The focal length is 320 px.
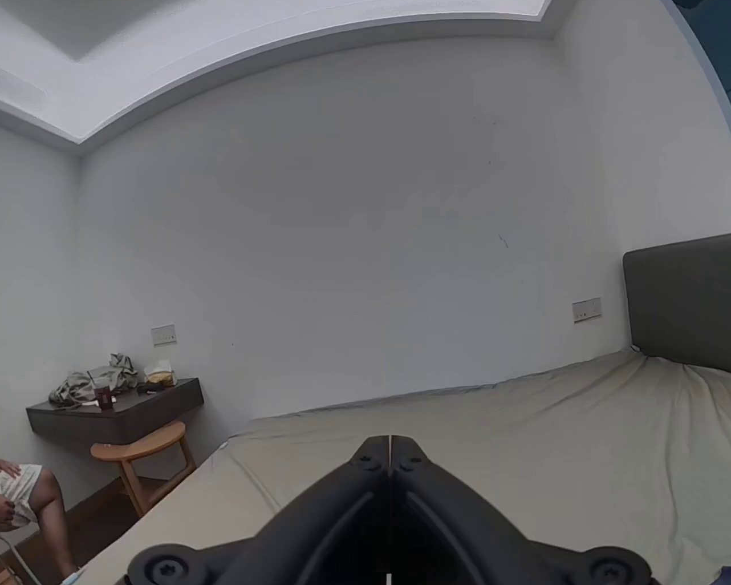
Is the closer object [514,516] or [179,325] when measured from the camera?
[514,516]

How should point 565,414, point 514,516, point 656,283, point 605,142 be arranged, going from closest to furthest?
point 514,516 → point 565,414 → point 656,283 → point 605,142

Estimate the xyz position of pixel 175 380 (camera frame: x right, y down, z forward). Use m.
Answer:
(-0.980, 0.441, 1.455)

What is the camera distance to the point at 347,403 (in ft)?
4.83

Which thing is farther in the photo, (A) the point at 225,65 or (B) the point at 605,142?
(A) the point at 225,65

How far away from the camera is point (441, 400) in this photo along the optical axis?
133.8 cm

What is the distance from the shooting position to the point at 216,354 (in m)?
1.54

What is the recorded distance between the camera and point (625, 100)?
3.333 ft

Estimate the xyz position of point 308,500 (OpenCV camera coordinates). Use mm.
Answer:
(-15, 52, 70)

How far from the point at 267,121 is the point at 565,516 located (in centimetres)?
194.3

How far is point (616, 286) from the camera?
1.34m

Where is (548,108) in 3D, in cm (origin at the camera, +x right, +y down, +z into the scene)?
(96.4, -100.6, 137.7)

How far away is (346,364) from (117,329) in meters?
1.44

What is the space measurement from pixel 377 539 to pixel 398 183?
4.921 feet

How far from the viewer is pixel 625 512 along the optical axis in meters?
0.39

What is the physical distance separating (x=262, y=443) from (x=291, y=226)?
0.97 metres

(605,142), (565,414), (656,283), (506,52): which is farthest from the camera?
(506,52)

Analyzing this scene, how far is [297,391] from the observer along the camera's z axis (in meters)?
1.50

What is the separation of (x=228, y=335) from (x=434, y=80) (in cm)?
168.3

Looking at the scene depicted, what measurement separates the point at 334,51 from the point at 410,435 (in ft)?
6.31

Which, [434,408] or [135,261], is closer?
[434,408]

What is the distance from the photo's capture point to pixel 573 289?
1.37 m

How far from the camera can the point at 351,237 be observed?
1472 millimetres
